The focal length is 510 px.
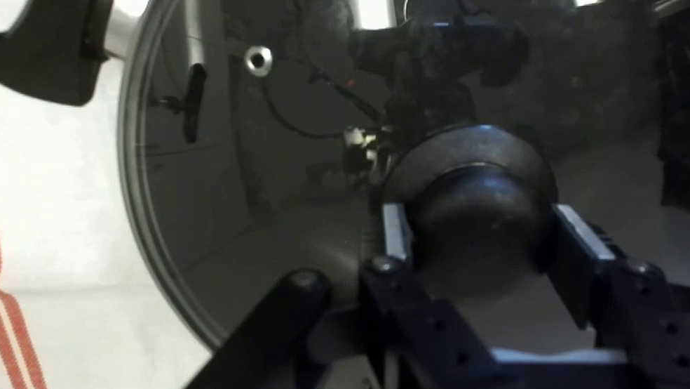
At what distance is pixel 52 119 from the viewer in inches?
11.84

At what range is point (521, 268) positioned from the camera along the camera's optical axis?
5.91 inches

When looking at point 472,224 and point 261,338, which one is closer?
point 261,338

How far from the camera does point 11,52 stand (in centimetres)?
18.3

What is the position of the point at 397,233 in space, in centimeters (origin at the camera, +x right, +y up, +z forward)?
(1.5, -1.1, 14.3)

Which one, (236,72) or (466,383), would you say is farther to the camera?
(236,72)

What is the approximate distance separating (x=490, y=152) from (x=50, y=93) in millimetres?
158

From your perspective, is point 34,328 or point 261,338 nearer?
point 261,338

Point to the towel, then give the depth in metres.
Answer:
[49, 221], 0.328 metres

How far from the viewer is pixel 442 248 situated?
0.150m

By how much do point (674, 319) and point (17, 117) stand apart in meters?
0.327

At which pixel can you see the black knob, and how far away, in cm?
(484, 201), 14.5 cm

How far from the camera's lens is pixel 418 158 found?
16.0cm

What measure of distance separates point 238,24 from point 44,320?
0.934ft

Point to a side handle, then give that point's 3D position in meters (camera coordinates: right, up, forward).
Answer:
(63, 24), at (-0.096, 0.058, 0.183)

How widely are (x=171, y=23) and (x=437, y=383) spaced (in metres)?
0.146

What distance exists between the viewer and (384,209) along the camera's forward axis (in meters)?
0.159

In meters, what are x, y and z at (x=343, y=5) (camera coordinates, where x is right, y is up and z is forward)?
(0.000, 0.063, 0.169)

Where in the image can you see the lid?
(308, 207)

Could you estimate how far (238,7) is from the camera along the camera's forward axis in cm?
17.2

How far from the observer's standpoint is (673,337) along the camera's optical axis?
0.301 feet
